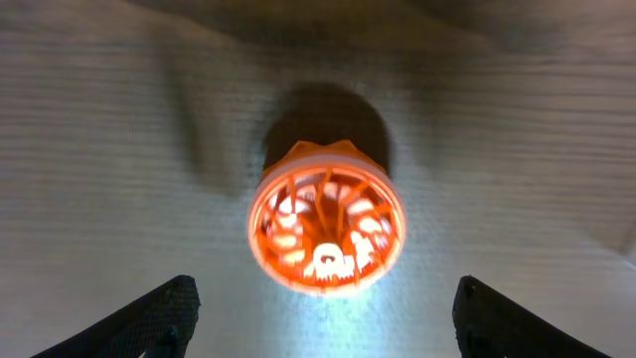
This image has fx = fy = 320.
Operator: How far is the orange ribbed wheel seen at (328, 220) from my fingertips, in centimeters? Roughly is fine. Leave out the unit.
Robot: 2
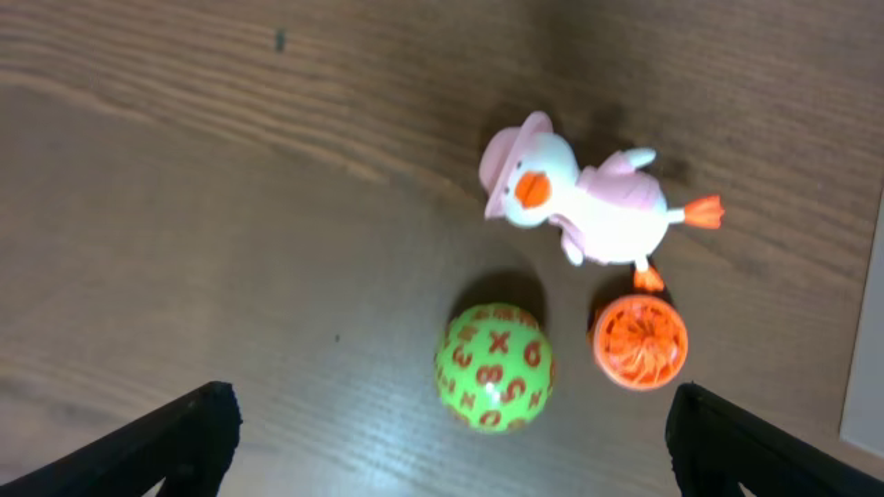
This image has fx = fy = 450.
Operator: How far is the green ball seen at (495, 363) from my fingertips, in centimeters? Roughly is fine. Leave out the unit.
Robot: 12
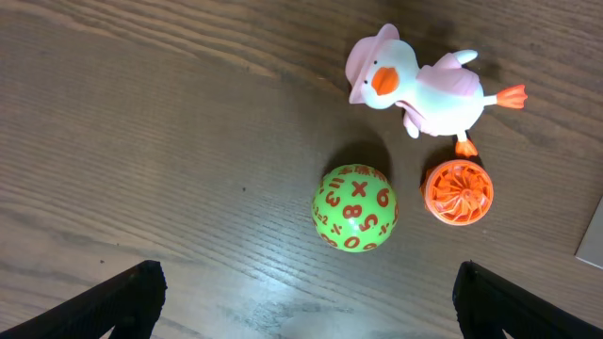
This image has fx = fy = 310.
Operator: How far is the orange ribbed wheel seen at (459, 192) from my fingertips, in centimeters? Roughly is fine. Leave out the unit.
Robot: 19
